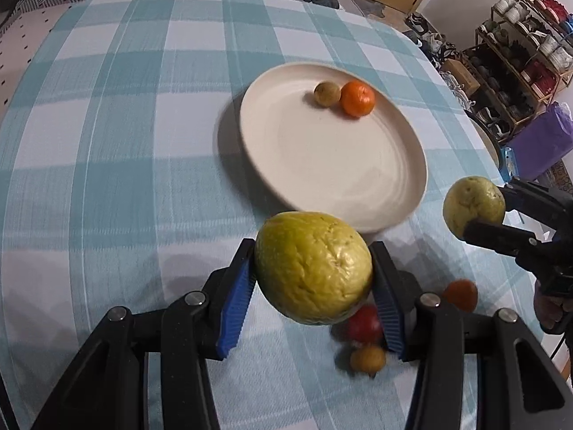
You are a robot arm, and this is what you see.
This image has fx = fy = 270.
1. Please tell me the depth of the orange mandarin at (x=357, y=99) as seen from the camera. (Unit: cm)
about 31.5 centimeters
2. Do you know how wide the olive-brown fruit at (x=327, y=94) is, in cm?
about 3.2 centimeters
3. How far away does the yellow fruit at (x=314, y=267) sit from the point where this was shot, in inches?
about 3.9 inches
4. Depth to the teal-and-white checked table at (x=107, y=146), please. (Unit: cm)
about 19.8 centimeters
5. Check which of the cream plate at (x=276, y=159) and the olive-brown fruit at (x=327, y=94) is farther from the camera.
the olive-brown fruit
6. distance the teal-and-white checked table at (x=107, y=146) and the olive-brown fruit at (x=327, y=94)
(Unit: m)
about 0.244 meters
